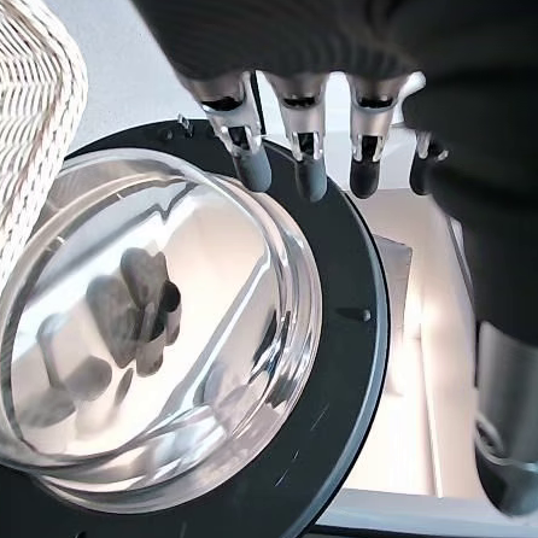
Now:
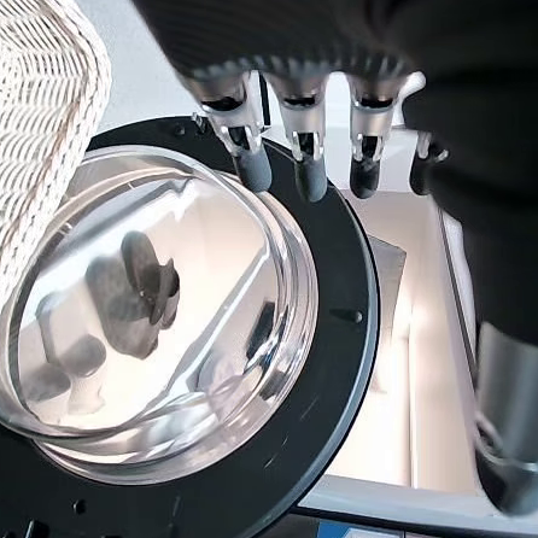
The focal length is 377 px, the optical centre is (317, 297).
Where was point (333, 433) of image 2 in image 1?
[347, 444]
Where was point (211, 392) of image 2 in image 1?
[217, 405]
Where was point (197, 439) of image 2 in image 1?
[205, 456]
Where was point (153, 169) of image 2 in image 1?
[138, 173]
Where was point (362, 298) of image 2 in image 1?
[369, 297]
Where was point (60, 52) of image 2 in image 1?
[32, 57]
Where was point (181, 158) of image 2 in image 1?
[171, 161]
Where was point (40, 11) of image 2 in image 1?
[6, 13]
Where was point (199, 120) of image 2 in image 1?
[187, 123]
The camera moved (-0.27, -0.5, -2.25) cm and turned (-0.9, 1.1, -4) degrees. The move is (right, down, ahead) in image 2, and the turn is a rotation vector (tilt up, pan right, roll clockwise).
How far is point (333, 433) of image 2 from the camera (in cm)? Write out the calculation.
Same point in image 1: (347, 444)
Lens distortion: small
Corrected for the turn = (347, 444) rotated by (0.9, -1.1, 4) degrees = (330, 439)
Disparity in y = 439 - 433 = 6 px, too small to triangulate
Depth: about 29.4 cm
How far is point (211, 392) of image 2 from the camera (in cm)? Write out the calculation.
Same point in image 1: (217, 405)
Lens distortion: small
Corrected for the turn = (217, 405) rotated by (0.9, -1.1, 4) degrees = (203, 392)
Disparity in x = 203 - 211 = -8 px, too small to triangulate
Depth: about 29.7 cm
